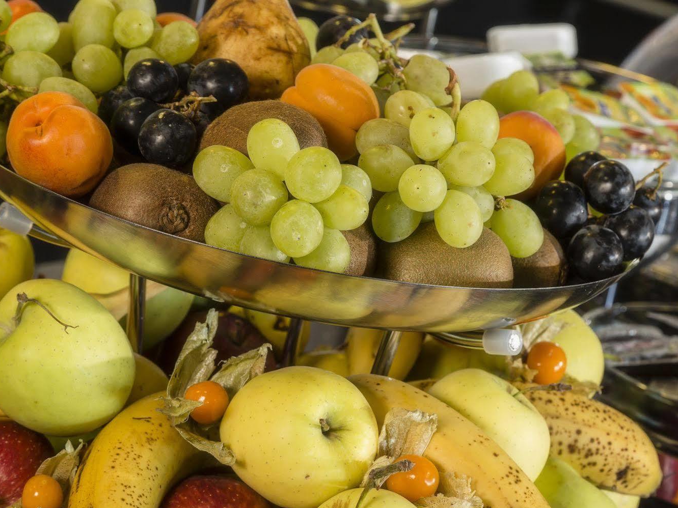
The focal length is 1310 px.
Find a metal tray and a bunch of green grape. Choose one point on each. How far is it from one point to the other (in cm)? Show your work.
Metal tray: at (270, 274), depth ≈ 56.6 cm
Bunch of green grape: at (446, 173), depth ≈ 62.6 cm
Difference in the image plane ≈ 9.2 cm
Depth difference = 62.6 - 56.6 = 6.0 cm
Straight-line distance = sqrt(difference in the image plane^2 + depth difference^2) = sqrt(9.2^2 + 6.0^2) = 11.0 cm
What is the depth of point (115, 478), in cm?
61.8
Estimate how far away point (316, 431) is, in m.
0.626
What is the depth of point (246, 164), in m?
0.607
